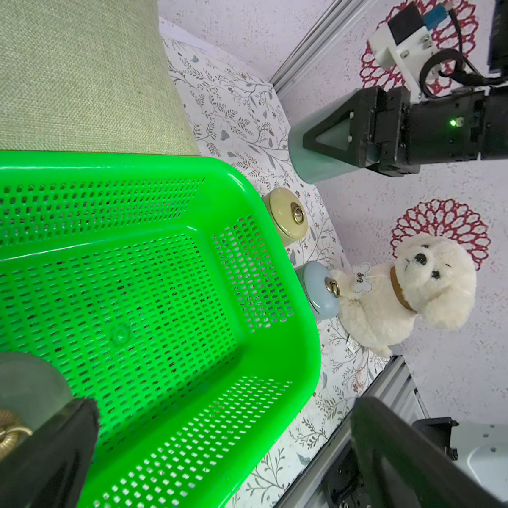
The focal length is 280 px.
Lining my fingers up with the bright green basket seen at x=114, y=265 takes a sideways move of 12.7 cm to the left.
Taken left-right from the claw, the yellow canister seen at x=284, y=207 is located 7.4 cm to the right.
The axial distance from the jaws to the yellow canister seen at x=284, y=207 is 32.6 cm.
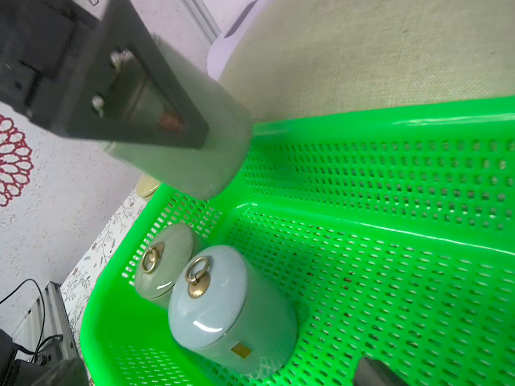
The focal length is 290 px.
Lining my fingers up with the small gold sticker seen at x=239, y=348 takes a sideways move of 1.3 cm to the right.
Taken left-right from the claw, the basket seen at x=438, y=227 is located 16.5 cm to the right.
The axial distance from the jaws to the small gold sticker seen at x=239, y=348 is 8.6 cm.
